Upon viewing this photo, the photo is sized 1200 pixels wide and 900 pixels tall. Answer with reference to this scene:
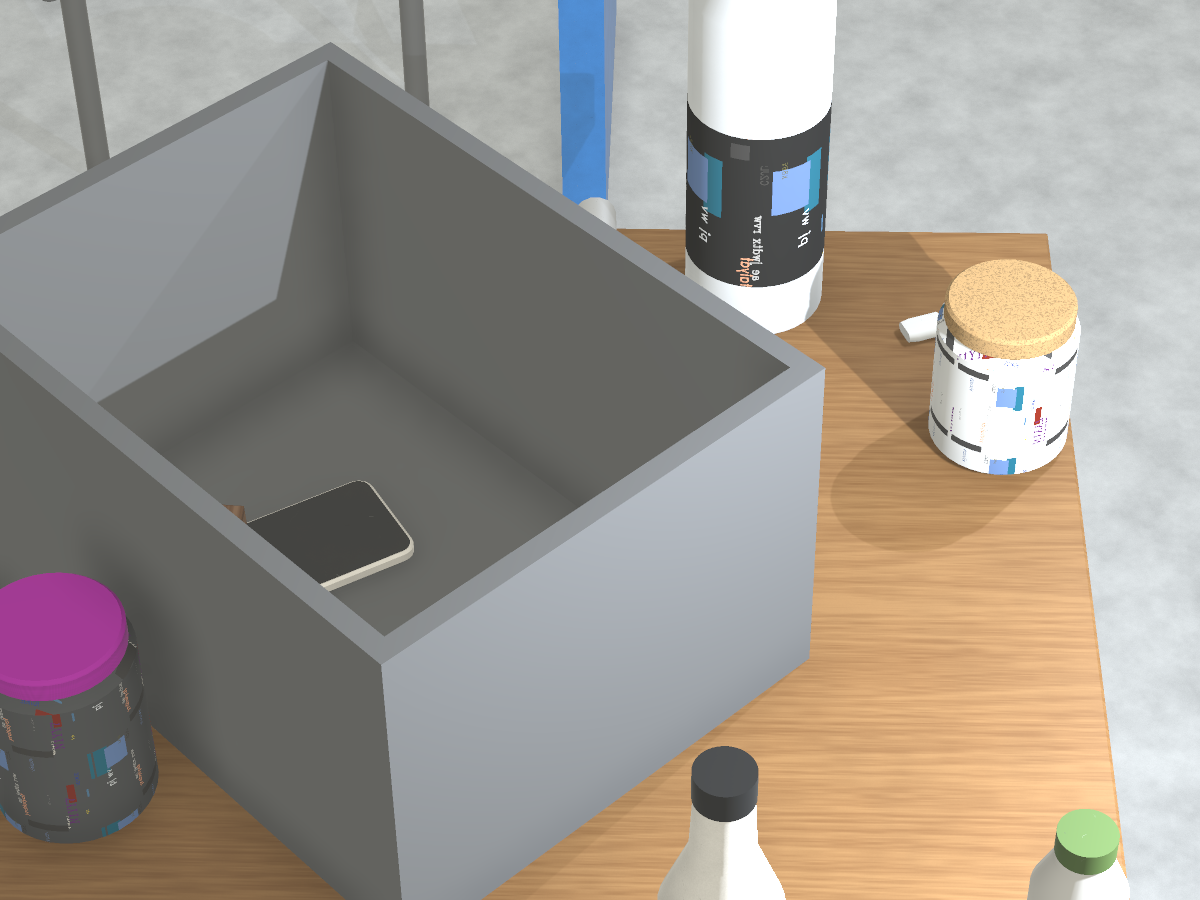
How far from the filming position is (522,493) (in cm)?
179.3

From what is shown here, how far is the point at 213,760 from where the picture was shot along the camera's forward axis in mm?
1619

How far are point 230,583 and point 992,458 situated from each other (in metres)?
0.520

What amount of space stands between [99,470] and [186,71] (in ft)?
7.061

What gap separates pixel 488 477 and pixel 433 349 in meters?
0.087

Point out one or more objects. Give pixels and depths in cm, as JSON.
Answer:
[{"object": "jar", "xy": [71, 711], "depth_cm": 152.9}]

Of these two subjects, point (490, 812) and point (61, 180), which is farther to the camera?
point (61, 180)

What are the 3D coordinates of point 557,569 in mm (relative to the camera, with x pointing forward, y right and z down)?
(1463, -21, 58)

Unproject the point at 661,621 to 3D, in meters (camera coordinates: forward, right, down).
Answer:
(1.559, 0.032, 0.089)

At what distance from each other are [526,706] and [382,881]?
11.8cm

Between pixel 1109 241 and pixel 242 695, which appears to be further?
pixel 1109 241

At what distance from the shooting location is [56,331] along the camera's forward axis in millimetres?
1702

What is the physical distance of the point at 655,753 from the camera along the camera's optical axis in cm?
162.7

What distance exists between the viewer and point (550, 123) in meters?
3.543

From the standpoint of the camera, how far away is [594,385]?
5.582ft

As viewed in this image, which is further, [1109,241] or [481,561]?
[1109,241]

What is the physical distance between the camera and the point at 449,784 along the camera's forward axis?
1.494m

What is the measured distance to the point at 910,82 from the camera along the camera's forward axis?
3.595 metres
